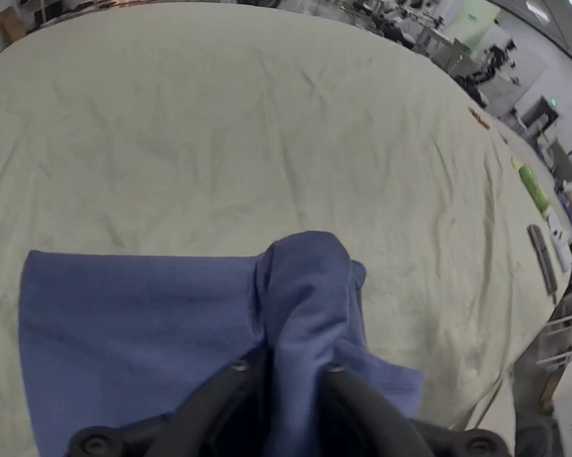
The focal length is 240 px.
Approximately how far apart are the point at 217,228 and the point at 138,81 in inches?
9.61

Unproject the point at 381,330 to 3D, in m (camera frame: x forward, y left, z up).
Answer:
(0.178, -0.078, -0.083)

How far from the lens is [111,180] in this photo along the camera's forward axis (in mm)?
168

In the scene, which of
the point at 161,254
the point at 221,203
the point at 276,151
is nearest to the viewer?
the point at 161,254

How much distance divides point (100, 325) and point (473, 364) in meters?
0.326

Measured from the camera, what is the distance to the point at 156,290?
10.3 cm

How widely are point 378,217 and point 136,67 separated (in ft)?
1.238

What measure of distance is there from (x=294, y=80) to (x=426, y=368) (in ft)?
1.281

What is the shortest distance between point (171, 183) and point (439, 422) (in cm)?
33.1

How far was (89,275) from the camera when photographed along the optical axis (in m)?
0.101

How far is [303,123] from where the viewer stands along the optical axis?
266 mm

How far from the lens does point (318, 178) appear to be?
22.8cm

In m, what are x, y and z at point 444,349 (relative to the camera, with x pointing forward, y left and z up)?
(0.184, -0.155, -0.116)

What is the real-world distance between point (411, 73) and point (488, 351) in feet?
2.335

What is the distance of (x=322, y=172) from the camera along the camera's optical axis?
0.766 ft

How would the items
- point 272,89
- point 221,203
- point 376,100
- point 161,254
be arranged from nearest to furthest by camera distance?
point 161,254, point 221,203, point 272,89, point 376,100

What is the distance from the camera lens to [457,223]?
10.48 inches

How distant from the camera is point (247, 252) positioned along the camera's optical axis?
0.563 ft

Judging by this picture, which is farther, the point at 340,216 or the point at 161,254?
the point at 340,216

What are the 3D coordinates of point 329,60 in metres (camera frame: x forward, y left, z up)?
(0.402, -0.082, 0.331)

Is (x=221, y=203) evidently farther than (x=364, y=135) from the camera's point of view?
No

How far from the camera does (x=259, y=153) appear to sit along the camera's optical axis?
0.224 m
